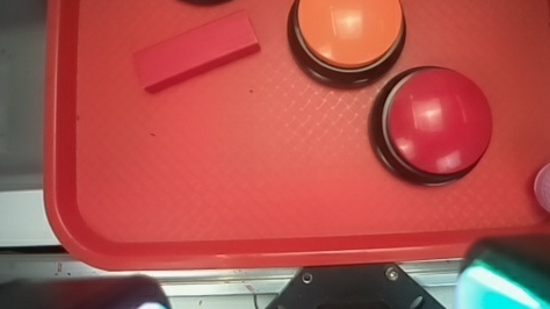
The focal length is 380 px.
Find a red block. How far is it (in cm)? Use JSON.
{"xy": [195, 51], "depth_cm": 28.7}
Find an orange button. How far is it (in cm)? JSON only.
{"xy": [348, 19], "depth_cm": 26.9}
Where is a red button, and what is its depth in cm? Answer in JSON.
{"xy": [438, 123], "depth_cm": 26.1}
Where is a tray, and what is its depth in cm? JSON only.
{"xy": [73, 109], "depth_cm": 28.7}
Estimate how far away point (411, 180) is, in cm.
28.6
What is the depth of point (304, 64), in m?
0.29
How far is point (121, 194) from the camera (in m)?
0.29
